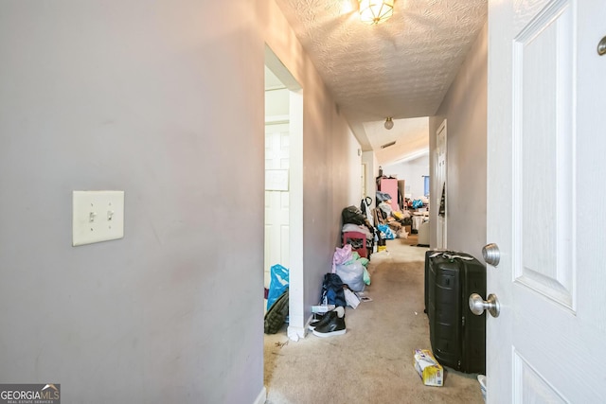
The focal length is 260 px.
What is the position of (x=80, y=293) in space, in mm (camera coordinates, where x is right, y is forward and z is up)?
(-507, 590, -209)

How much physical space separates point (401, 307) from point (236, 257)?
232 centimetres

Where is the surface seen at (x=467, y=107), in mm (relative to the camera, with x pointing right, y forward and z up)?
(1427, 2256, 822)

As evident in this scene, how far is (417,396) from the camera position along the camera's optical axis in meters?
1.57

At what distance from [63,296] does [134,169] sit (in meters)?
0.34

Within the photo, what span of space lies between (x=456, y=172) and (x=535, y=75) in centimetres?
224

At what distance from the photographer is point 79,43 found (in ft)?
1.90

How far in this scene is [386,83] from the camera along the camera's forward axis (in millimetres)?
2816

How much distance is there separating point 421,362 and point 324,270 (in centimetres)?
133

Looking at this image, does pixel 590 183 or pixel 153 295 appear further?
pixel 153 295

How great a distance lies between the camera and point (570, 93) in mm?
491

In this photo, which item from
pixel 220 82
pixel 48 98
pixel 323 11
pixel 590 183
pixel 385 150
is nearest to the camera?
pixel 590 183

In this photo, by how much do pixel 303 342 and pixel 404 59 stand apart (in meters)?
2.59

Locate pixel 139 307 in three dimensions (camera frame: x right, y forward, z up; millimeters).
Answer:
(-466, 742, -300)

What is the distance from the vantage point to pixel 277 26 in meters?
1.65

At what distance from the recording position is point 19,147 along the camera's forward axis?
0.49 meters

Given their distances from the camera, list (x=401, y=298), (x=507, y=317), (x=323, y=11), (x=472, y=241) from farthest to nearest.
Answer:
(x=401, y=298) → (x=472, y=241) → (x=323, y=11) → (x=507, y=317)

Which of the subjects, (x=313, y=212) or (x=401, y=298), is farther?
(x=401, y=298)

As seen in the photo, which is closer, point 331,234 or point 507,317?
point 507,317

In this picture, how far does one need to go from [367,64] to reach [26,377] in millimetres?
2730

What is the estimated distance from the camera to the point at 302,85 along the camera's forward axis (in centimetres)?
214

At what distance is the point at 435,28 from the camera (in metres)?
1.87

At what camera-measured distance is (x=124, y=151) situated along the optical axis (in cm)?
69
